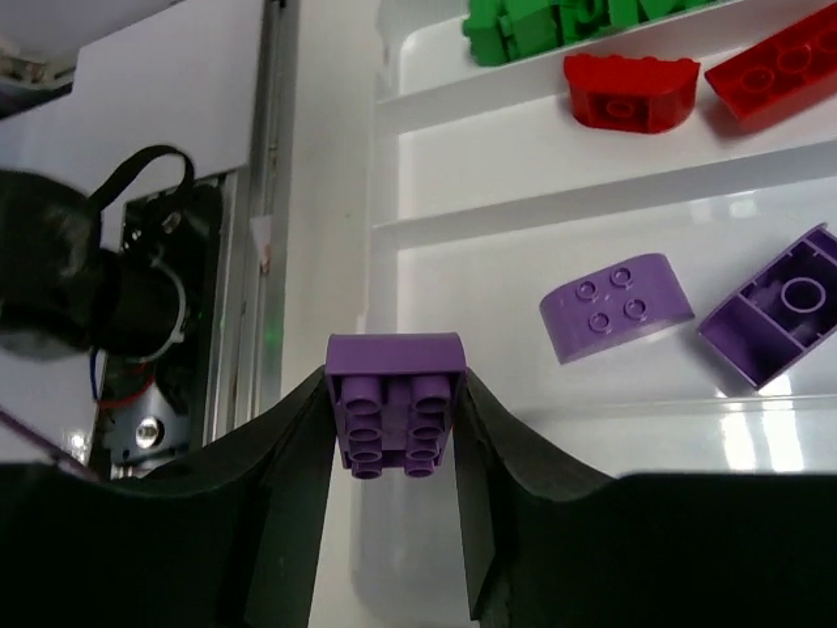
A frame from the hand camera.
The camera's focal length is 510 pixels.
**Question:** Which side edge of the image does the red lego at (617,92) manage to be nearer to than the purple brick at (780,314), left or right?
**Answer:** Left.

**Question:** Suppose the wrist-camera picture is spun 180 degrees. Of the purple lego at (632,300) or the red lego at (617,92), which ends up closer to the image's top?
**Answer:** The purple lego.

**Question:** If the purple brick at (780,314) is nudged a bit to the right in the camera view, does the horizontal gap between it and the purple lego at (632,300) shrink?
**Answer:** No.

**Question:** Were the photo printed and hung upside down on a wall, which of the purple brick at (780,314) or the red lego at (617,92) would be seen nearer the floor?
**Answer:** The red lego.

